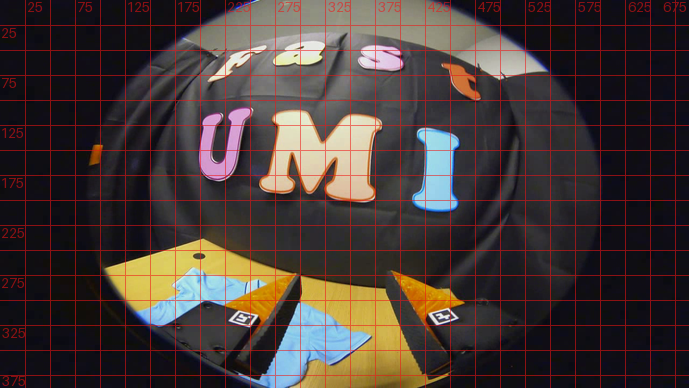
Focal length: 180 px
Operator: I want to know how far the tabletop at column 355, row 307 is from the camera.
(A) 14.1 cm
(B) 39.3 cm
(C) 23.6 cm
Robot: (B) 39.3 cm
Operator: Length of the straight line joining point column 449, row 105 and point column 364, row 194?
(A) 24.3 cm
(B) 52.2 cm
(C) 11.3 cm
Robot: (B) 52.2 cm
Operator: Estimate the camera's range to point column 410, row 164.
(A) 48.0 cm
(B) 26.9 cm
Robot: (A) 48.0 cm
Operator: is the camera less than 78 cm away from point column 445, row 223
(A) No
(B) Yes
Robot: (B) Yes
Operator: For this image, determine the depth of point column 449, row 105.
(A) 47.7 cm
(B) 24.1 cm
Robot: (A) 47.7 cm
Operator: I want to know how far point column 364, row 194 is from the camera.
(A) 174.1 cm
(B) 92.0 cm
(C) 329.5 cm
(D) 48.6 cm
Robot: (D) 48.6 cm
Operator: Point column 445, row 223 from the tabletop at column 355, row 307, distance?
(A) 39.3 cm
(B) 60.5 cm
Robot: (A) 39.3 cm
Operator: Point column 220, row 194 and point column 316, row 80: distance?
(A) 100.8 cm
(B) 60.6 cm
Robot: (B) 60.6 cm
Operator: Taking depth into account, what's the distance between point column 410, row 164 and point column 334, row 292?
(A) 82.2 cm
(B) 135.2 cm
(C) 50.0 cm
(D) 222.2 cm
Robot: (C) 50.0 cm
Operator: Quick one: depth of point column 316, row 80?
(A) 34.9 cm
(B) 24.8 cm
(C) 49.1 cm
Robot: (C) 49.1 cm
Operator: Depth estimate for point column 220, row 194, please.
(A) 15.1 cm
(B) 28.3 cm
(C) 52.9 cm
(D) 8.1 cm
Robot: (C) 52.9 cm
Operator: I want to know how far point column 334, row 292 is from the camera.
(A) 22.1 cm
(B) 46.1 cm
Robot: (B) 46.1 cm
